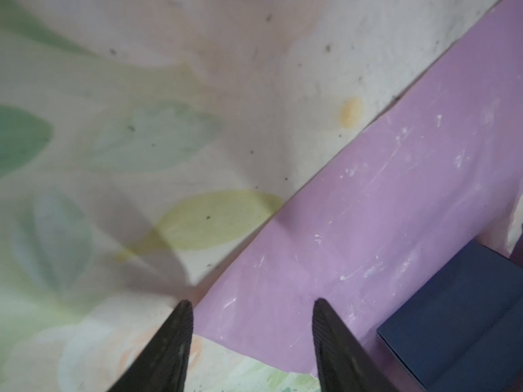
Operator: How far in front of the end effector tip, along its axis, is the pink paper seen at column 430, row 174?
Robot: 6.8 cm or so.
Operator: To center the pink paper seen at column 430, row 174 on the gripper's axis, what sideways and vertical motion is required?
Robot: You'd move 11.1 cm right and 2.8 cm up.
